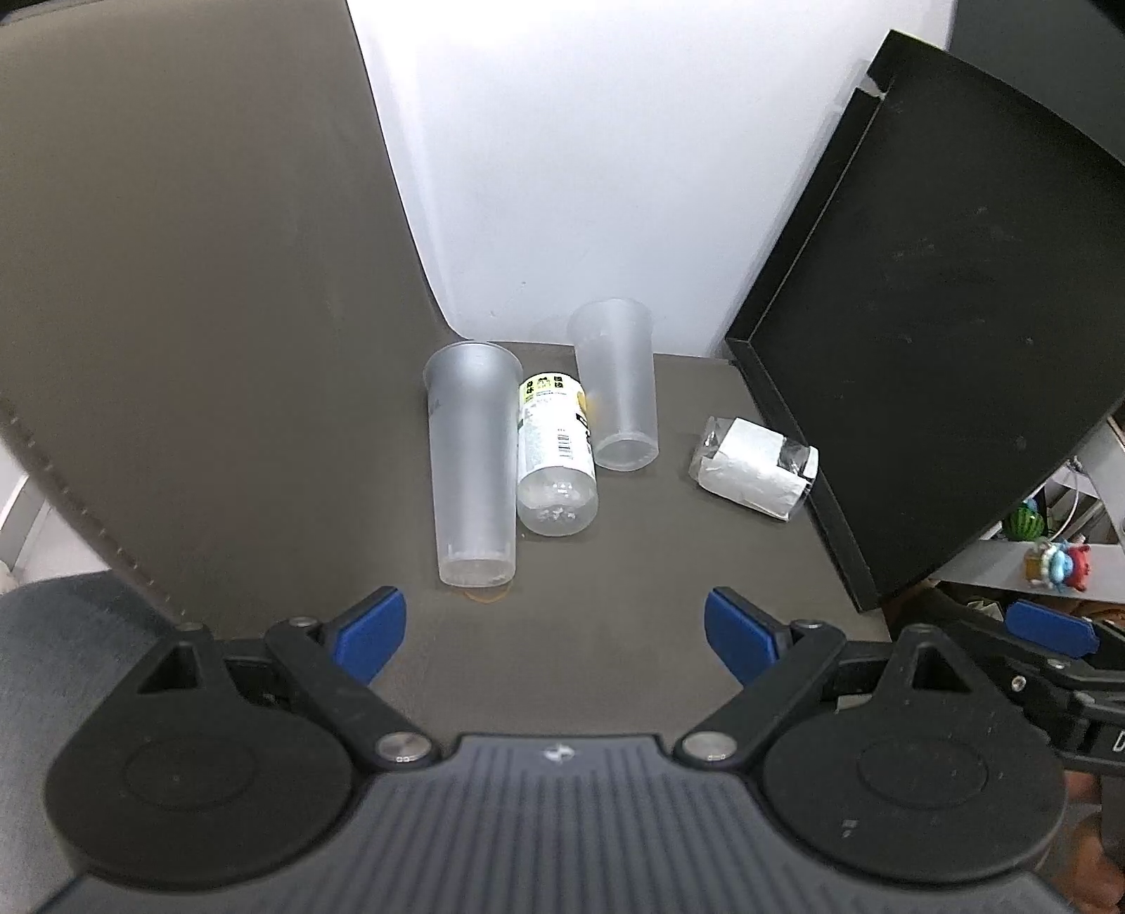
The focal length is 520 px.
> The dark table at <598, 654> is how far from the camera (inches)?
About 13.6 inches.
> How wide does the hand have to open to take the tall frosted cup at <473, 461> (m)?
That'd be about 0.063 metres.
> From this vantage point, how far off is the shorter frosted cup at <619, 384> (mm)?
It's roughly 440 millimetres from the lens.
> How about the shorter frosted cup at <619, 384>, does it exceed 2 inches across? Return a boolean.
true
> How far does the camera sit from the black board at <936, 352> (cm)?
It's roughly 33.8 centimetres from the lens.
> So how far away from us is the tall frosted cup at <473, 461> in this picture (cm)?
The depth is 36.7 centimetres.
